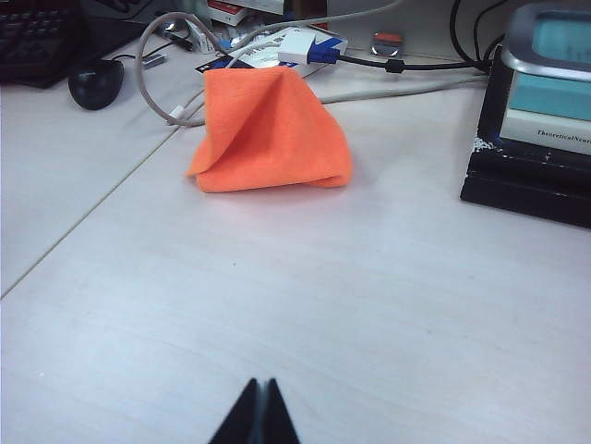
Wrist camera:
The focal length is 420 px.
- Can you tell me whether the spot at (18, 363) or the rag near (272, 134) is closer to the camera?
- The spot at (18, 363).
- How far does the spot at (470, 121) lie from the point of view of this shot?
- ~47 cm.
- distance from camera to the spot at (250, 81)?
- ~34 cm.
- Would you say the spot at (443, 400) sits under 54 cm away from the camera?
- Yes.
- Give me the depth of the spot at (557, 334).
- ~29 cm.
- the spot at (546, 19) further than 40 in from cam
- No.
